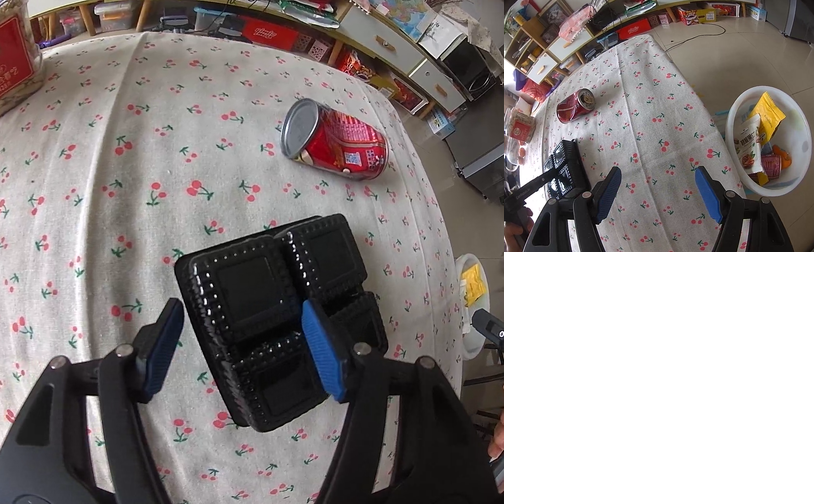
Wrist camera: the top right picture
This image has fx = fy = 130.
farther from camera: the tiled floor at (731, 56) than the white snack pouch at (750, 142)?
yes
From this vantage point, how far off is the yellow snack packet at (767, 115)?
15.7 cm
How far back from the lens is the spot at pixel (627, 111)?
21.3 cm
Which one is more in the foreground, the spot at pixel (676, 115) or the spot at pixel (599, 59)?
the spot at pixel (676, 115)
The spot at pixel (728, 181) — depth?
13.7 cm
